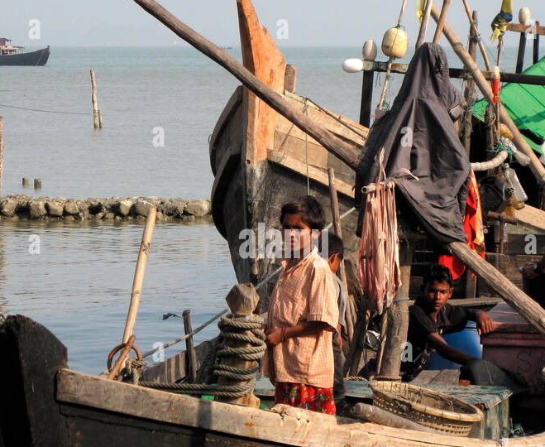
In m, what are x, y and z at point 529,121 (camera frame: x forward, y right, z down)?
(13.01, 2.96, -1.17)

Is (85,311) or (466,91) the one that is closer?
(466,91)

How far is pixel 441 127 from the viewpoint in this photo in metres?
7.23

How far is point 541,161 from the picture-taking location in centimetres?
1268

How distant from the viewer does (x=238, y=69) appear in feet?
21.9

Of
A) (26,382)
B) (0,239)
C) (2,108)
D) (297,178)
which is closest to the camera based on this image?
(26,382)

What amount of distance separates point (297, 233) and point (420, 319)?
7.58 ft

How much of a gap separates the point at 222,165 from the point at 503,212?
3.76m

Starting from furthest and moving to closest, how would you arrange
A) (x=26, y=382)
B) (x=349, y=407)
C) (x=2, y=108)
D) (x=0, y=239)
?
(x=2, y=108), (x=0, y=239), (x=349, y=407), (x=26, y=382)

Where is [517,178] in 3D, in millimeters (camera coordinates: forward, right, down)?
(11806, 2560, -470)

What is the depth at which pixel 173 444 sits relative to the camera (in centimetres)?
472

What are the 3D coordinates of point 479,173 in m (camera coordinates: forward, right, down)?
(11.27, 2.06, -0.50)

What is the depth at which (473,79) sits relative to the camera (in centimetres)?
1064

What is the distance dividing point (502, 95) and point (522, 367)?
5.32m

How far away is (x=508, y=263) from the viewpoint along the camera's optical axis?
10.1 metres

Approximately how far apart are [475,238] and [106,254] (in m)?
13.0

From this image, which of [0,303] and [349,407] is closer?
[349,407]

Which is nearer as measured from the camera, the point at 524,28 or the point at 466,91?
the point at 466,91

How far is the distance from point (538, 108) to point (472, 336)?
5822 millimetres

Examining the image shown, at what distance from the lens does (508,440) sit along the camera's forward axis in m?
6.04

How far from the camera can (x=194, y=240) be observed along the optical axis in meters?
22.6

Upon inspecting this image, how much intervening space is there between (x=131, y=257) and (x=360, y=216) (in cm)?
1332

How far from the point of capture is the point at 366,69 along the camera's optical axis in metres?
10.9
